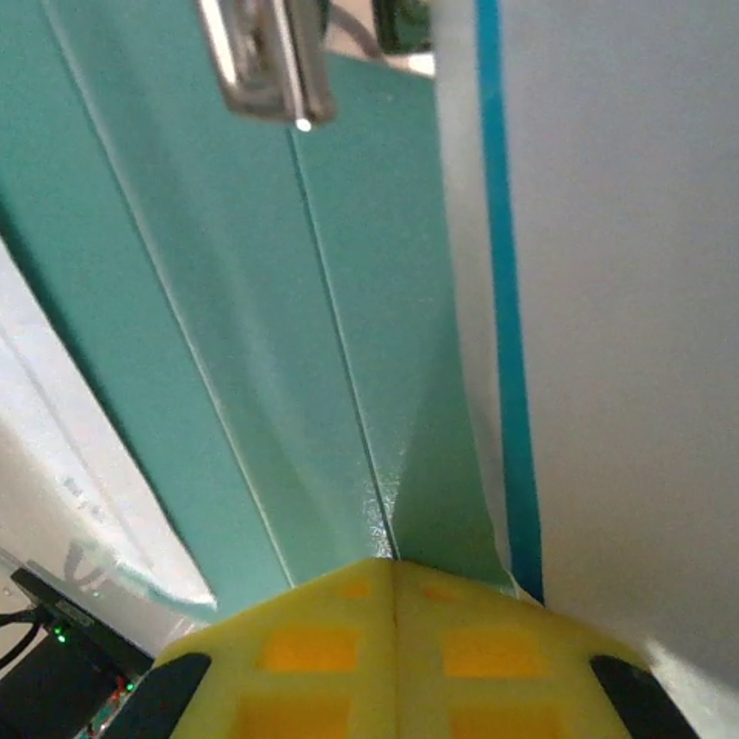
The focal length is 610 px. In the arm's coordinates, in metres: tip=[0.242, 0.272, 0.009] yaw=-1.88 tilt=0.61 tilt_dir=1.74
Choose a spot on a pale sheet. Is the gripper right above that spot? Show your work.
Pale sheet: pixel (702, 308)
Spot straight below the gripper: (406, 576)
Offset right in the image ≈ 0.025 m
Offset up in the image ≈ 0.060 m
Image right, in the arm's axes = (cos(yaw), sin(yaw)) = (cos(-1.88), sin(-1.88)) = (-0.304, -0.953)
Image up, in the arm's axes = (-sin(yaw), cos(yaw)) = (0.953, -0.304)
Move = offset right × image right + offset up × image up = 0.025 × (-0.304, -0.953) + 0.060 × (0.953, -0.304) = (0.050, -0.042) m
Target = tip + move = (0.242, 0.272) + (0.050, -0.042) = (0.292, 0.230) m
Length of the move = √(0.050² + (-0.042)²) = 0.065 m
Lined up (within 0.02 m)? 0.065 ≥ 0.02, so no
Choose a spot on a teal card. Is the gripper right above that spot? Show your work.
Teal card: pixel (210, 277)
Spot straight below the gripper: (406, 576)
Offset right in the image ≈ -0.031 m
Offset up in the image ≈ 0.045 m
Image right, in the arm's axes = (cos(yaw), sin(yaw)) = (cos(-1.88), sin(-1.88)) = (-0.304, -0.953)
Image up, in the arm's axes = (-sin(yaw), cos(yaw)) = (0.953, -0.304)
Move = offset right × image right + offset up × image up = -0.031 × (-0.304, -0.953) + 0.045 × (0.953, -0.304) = (0.052, 0.016) m
Target = tip + move = (0.242, 0.272) + (0.052, 0.016) = (0.294, 0.288) m
Length of the move = √(0.052² + 0.016²) = 0.054 m
Lined up (within 0.02 m)? 0.054 ≥ 0.02, so no
